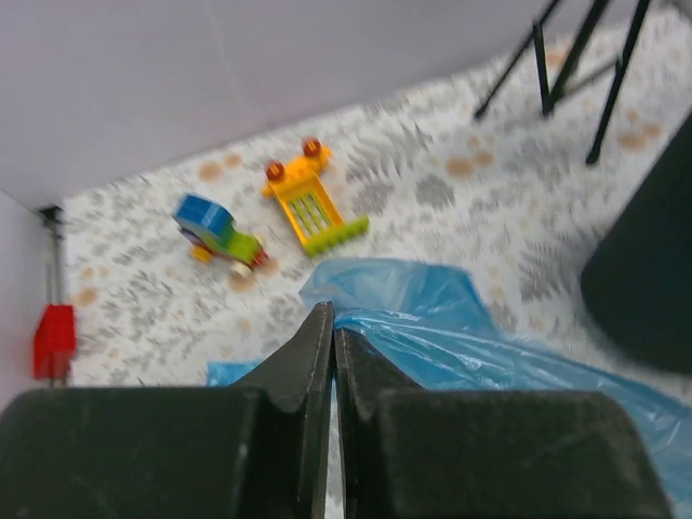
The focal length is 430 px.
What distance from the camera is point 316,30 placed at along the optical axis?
590 millimetres

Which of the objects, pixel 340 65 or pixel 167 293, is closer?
pixel 167 293

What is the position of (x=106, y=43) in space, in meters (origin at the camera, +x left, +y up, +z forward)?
(0.281, 0.267, 0.510)

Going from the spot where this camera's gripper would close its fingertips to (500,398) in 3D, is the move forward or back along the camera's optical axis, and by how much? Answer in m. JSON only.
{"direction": "back", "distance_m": 0.116}

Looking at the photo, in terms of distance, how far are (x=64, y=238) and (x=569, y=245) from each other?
0.73m

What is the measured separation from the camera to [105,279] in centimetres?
60.5

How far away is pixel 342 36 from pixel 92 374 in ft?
1.90

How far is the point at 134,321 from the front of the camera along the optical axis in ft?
1.88

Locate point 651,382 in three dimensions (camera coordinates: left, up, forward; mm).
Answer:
(-363, -137, 484)

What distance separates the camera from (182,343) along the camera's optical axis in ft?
1.82

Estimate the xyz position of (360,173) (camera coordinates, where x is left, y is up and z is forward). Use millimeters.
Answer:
(-35, 137, 649)

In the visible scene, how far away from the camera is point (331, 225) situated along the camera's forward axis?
0.60 m

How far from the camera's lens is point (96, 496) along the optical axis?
1.13 inches

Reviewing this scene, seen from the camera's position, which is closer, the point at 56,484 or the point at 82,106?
the point at 56,484

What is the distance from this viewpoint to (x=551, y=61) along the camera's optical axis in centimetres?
72.1

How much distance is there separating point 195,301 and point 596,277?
50.6 centimetres

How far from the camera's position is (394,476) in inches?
1.24

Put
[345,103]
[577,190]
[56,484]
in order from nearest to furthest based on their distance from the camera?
[56,484], [577,190], [345,103]

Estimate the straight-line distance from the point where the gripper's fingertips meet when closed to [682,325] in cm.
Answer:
41.0

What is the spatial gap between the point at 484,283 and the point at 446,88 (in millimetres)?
359

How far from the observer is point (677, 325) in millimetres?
400

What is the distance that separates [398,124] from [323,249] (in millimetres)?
256

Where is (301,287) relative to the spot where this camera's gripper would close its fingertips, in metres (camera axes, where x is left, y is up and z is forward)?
(0.048, -0.014, 0.425)

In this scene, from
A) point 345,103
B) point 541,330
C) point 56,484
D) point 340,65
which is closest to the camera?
point 56,484

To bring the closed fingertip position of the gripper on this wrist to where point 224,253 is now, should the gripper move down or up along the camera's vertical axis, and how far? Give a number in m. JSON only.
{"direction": "up", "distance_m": 0.031}

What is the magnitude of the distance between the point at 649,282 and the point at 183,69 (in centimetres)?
60.3

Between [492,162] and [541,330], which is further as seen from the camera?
[492,162]
